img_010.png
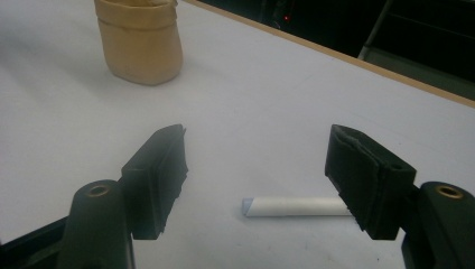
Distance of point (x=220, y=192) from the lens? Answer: The camera is 17.2cm from point (x=220, y=192).
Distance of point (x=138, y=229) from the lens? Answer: It's roughly 7.1cm from the lens.
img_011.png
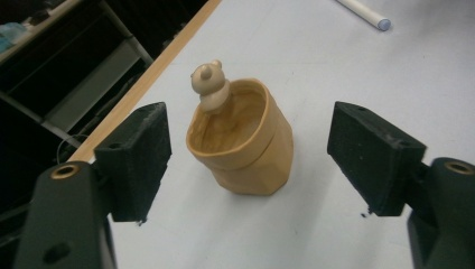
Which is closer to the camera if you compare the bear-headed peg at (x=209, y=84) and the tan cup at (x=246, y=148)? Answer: Should be the tan cup.
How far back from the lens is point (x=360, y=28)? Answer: It's roughly 30.3cm from the lens.
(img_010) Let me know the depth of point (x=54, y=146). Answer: Somewhere near 18.2cm.
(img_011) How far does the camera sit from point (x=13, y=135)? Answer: 125.4cm from the camera.
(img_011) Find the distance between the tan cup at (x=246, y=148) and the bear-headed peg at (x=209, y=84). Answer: roughly 6.1cm
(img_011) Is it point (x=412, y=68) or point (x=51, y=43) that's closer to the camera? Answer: That's point (x=412, y=68).
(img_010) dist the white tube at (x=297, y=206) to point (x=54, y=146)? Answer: Roughly 18.3cm.
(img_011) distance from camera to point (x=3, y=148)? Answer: About 123.4cm from the camera.
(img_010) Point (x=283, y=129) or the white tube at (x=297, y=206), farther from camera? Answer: It's point (x=283, y=129).
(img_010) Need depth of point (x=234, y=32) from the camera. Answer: 43.7cm from the camera.
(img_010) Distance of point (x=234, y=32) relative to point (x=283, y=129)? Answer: It comes to 27.3cm.
